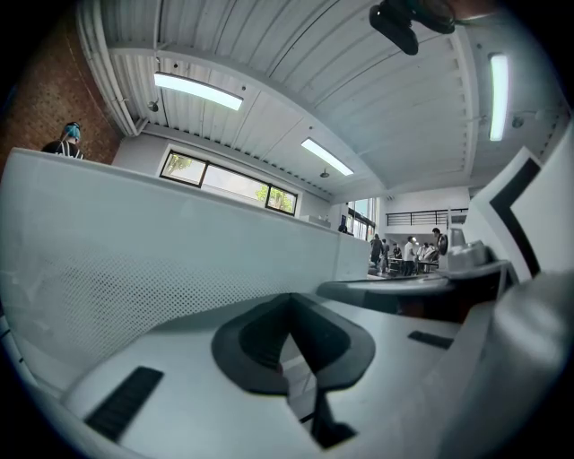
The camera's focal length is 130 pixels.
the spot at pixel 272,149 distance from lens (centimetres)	250
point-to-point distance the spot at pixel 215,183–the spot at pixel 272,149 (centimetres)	143
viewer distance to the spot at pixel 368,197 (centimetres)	325
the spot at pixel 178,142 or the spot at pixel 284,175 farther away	spot at pixel 284,175
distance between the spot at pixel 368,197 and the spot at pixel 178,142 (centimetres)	462
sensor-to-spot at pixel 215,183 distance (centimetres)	270
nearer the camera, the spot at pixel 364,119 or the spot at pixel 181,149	spot at pixel 364,119
